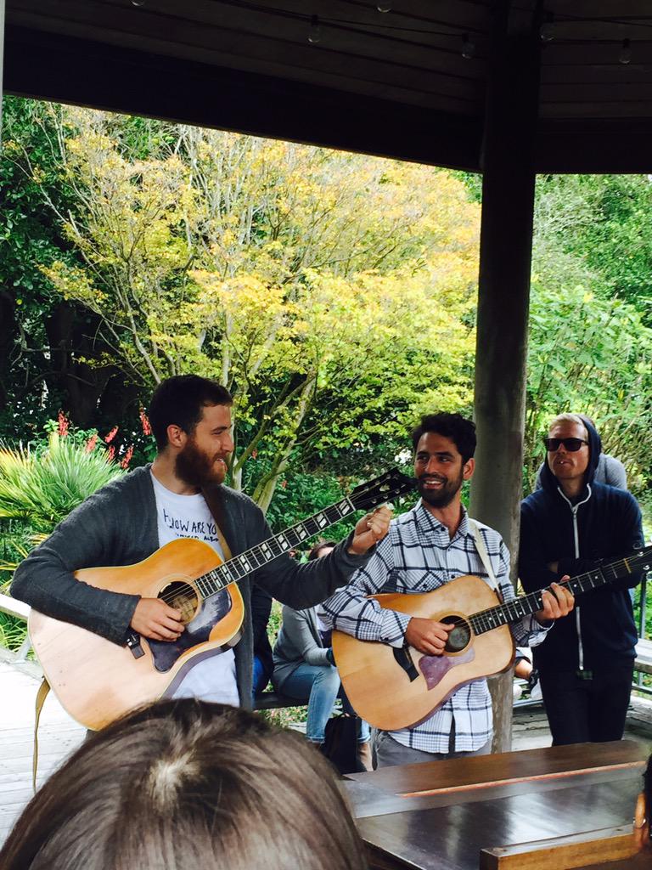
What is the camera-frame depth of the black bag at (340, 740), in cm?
407.0
